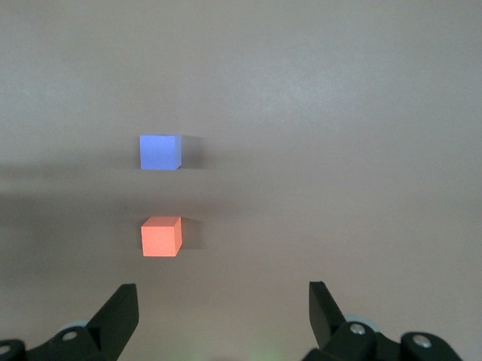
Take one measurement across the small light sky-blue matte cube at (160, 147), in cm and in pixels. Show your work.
True size ≈ 6.0 cm
Endpoints: (160, 134), (160, 169)
Size in pixels = 169 − 134 = 35 px
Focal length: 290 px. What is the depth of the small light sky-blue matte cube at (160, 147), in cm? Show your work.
Depth = focal length × true size / size in pixels = 290 × 6.0 / 35 = 49.7 cm
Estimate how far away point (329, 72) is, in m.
0.530
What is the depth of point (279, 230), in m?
0.600
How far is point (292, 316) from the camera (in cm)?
64.6
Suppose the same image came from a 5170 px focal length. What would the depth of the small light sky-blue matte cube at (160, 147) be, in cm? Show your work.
Depth = focal length × true size / size in pixels = 5170 × 6.0 / 35 = 886.3 cm
